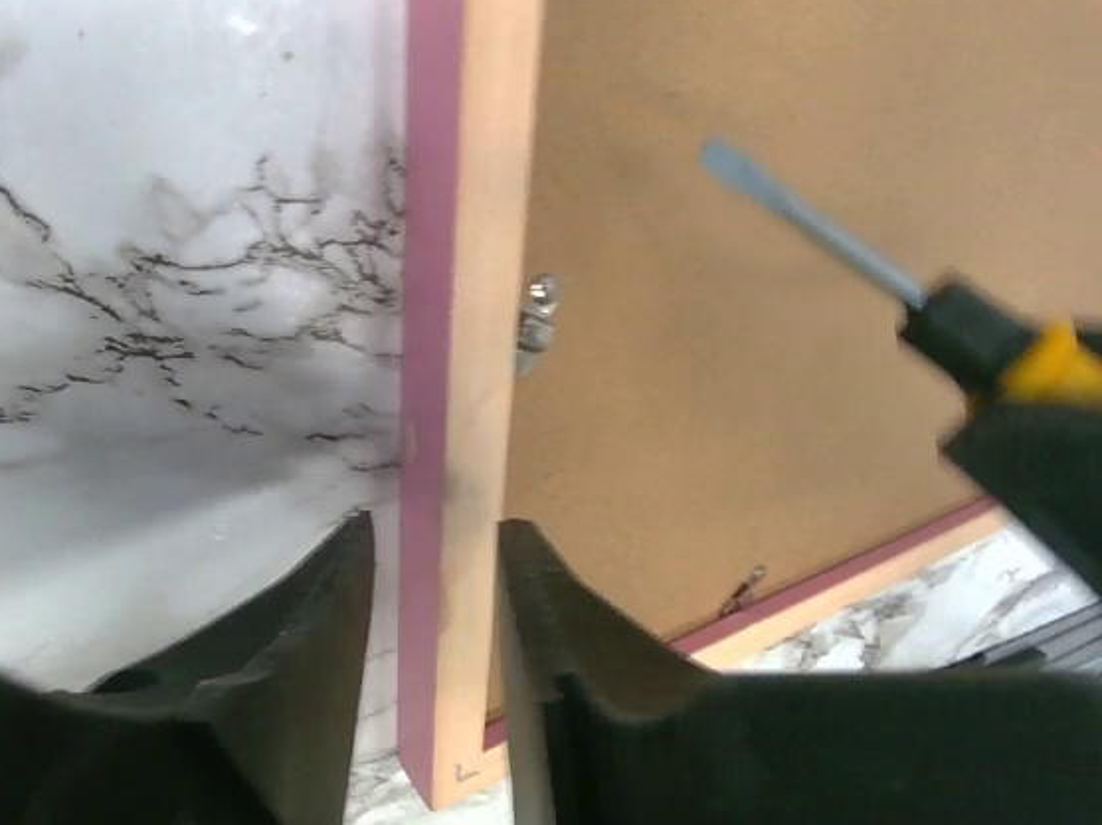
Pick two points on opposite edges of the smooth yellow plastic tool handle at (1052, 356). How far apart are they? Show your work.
Physical size ≈ 1.2 cm
Opposite edges: (1050, 402), (1055, 324)
Size in the image = √((1055 − 1050)² + (402 − 324)²) = 78 px
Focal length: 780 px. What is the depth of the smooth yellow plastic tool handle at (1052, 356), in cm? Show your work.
Distance = focal length × physical size ÷ size in the image = 780 × 1.2 ÷ 78 = 12.0 cm
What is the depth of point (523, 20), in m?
0.128
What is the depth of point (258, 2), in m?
0.123
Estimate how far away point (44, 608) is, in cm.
14.5
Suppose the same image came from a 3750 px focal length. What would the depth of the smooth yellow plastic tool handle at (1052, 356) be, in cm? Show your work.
Distance = focal length × physical size ÷ size in the image = 3750 × 1.2 ÷ 78 = 57.7 cm
